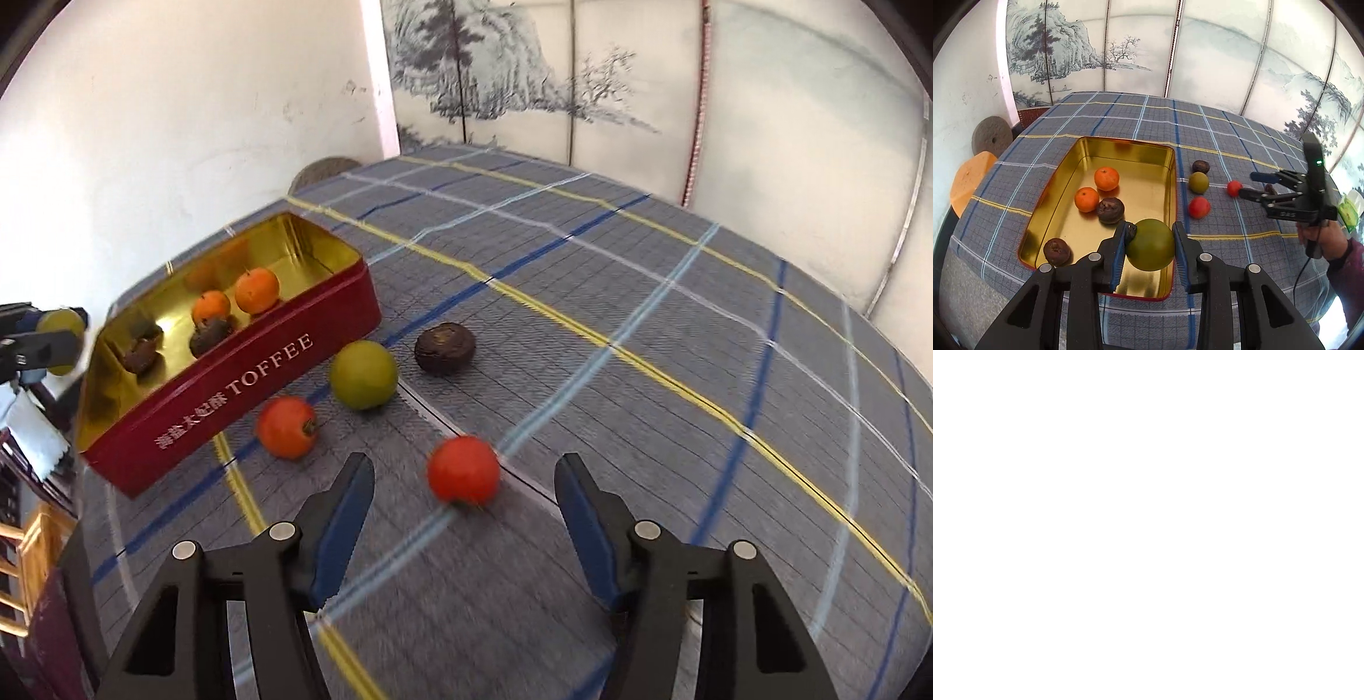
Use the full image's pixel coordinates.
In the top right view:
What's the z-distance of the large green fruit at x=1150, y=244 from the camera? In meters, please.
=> 0.096 meters
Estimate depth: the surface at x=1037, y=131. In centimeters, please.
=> 37.3 centimeters
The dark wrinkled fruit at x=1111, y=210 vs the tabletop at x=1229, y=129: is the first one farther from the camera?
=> Nope
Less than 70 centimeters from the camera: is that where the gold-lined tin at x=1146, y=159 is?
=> Yep
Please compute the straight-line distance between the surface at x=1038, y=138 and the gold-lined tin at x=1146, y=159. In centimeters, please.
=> 29.0 centimeters
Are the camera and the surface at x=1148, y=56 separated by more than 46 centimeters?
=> Yep
